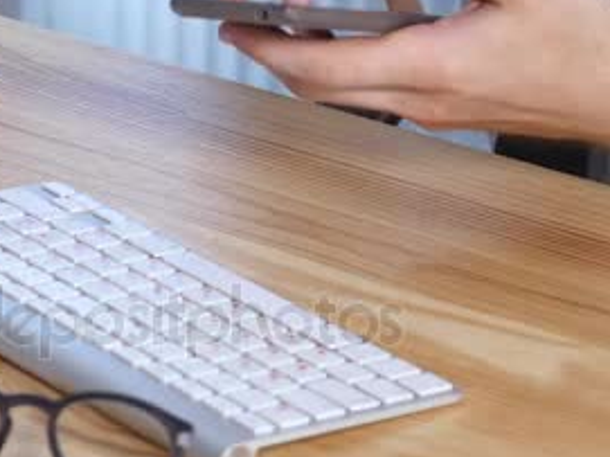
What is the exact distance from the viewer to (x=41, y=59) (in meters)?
1.16

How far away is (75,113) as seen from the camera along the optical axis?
1085 mm

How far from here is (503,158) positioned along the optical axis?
1.07m

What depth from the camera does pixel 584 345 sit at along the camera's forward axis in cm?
87

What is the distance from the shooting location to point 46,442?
0.76 m

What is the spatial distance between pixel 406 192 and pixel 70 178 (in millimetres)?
178

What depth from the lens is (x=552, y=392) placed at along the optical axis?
0.83m

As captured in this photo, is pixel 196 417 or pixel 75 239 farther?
pixel 75 239

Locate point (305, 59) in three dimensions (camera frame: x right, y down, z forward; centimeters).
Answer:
(0, -9, 99)

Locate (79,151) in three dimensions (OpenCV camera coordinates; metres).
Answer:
(-0.12, -0.04, 1.03)

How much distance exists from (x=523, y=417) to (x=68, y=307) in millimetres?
199

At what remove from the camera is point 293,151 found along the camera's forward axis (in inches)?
41.5

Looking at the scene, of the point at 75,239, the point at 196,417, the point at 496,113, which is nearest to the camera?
the point at 196,417

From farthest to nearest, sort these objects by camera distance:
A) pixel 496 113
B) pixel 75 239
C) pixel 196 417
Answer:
pixel 496 113 > pixel 75 239 > pixel 196 417

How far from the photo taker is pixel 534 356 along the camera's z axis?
0.86 m

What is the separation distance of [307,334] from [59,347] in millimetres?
106

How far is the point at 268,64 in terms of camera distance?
1006mm

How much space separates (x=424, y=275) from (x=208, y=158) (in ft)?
0.56

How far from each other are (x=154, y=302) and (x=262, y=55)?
0.22 meters

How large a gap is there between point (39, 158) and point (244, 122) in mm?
131

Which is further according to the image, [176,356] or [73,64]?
[73,64]

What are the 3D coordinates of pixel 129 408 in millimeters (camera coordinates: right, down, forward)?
(-69, 71, 751)

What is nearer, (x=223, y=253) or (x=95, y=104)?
(x=223, y=253)
